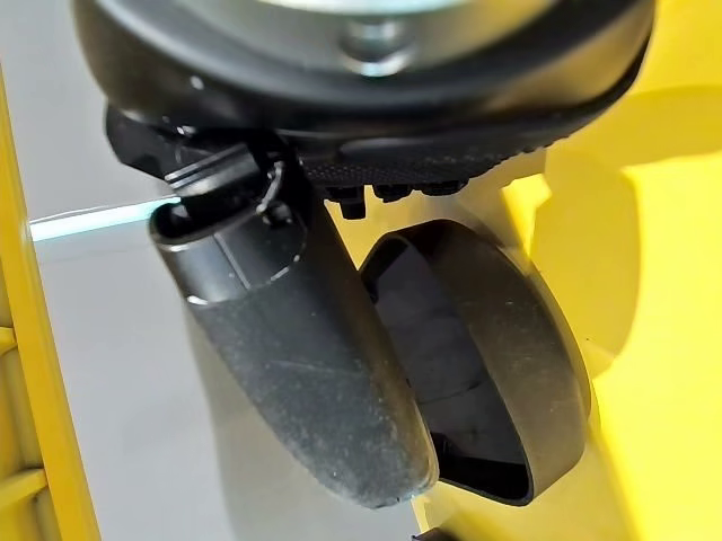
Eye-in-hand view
The spot at pixel column 414, row 480 — depth? I need it in inches. Reply in plain English.
=> Approximately 3.2 inches.
depth of the spot at pixel column 416, row 460
I need it in inches. Reply in plain English.
=> It's about 3.1 inches away.
Relative to the camera, is the spot at pixel column 686, row 70 farther off than the spot at pixel column 604, row 211?
=> No
how about the spot at pixel column 690, row 402, is it farther than 6.2 inches from the camera
=> No
What's the distance to the spot at pixel column 492, row 91 from the camera position? I need it in inches. Reply in plain English.
=> About 1.9 inches.
Looking at this photo, what's the depth of the spot at pixel column 348, row 384? I need it in inches. Reply in plain English.
=> Estimated at 2.7 inches.
